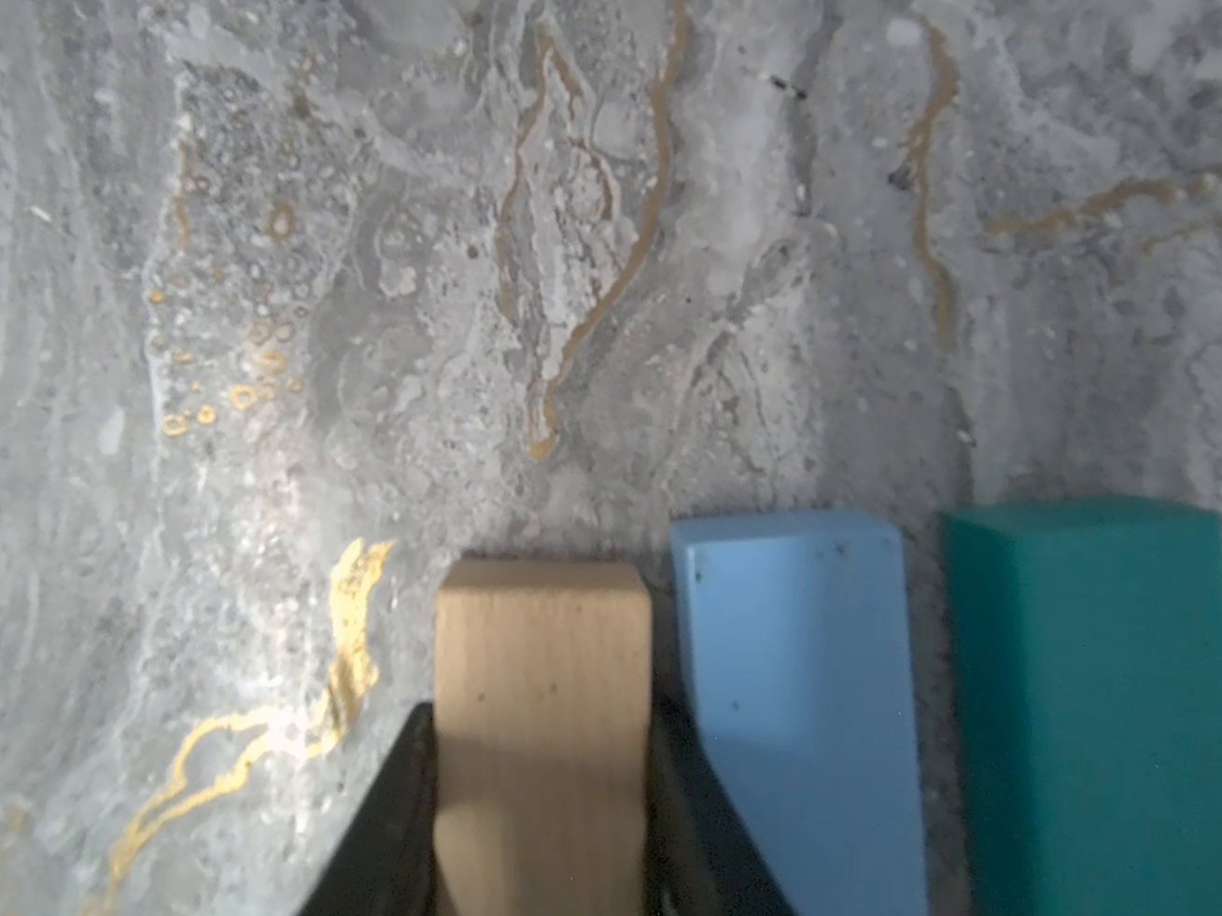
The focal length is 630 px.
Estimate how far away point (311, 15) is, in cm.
9.5
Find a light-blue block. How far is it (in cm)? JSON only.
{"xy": [795, 685], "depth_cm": 8.1}
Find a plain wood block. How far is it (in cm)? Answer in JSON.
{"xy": [539, 638], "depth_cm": 8.0}
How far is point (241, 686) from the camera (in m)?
0.095
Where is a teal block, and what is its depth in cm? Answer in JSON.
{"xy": [1085, 705], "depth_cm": 8.0}
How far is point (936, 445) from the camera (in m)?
0.094
